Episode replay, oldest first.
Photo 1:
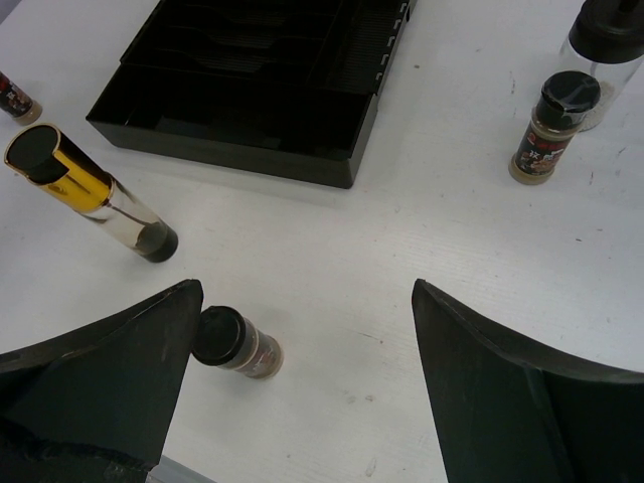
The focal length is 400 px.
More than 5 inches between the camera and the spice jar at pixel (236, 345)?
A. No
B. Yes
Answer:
B
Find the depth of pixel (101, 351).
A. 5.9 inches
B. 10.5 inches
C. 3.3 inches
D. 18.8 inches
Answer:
C
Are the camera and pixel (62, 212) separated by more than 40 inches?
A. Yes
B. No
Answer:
B
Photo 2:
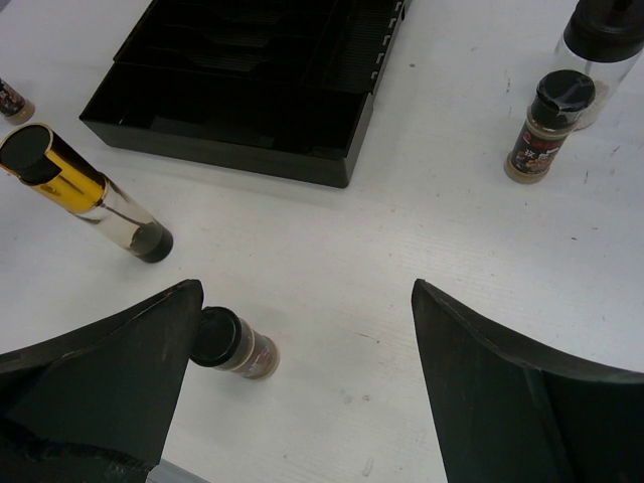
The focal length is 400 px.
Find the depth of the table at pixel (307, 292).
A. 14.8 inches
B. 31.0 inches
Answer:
A
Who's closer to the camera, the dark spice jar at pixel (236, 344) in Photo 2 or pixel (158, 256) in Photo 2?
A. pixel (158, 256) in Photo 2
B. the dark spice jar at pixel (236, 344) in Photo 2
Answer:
B
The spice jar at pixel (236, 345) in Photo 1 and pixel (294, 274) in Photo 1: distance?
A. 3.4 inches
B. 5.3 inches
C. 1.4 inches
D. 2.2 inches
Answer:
B
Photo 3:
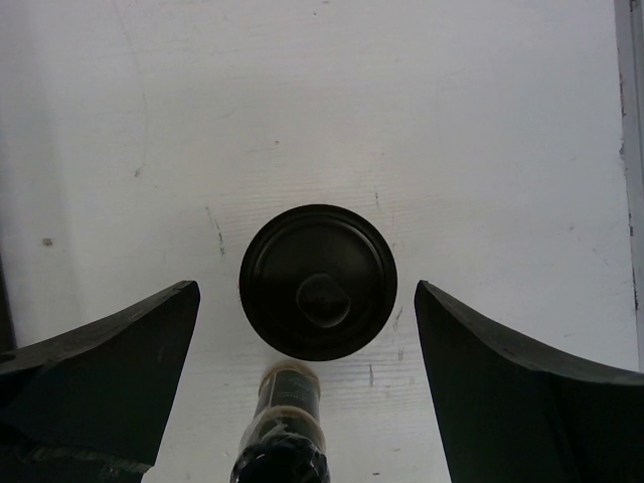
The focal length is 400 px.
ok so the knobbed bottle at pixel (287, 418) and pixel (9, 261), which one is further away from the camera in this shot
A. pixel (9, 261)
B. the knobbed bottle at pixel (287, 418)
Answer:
A
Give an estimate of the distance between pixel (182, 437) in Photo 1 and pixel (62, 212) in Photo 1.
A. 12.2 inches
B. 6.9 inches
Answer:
A
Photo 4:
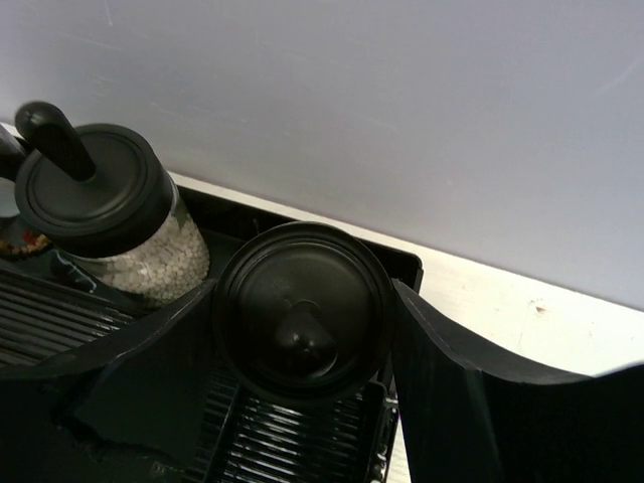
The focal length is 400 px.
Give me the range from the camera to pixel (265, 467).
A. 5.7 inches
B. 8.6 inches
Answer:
B
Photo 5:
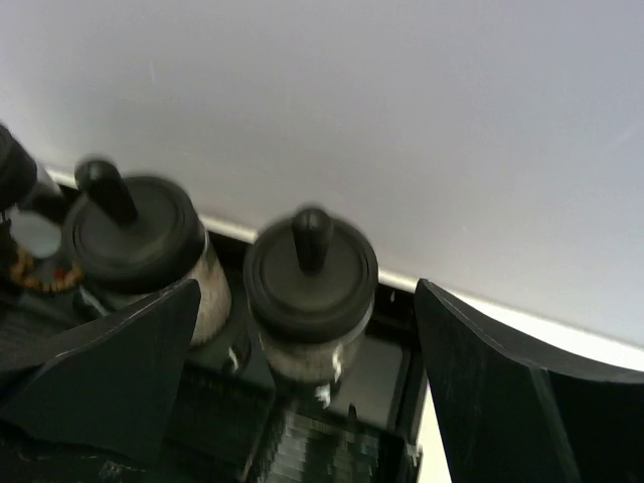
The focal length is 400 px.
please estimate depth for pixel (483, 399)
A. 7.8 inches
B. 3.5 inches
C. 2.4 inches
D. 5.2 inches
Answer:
B
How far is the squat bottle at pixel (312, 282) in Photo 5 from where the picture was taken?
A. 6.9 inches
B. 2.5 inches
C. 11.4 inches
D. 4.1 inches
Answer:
A
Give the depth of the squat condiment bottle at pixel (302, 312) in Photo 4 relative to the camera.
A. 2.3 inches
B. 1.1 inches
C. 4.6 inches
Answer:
C
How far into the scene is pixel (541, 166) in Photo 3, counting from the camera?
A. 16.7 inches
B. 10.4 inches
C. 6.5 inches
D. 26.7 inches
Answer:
B
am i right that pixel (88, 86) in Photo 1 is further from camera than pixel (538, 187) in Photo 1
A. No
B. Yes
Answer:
B
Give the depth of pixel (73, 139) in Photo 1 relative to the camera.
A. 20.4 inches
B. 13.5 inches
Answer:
A
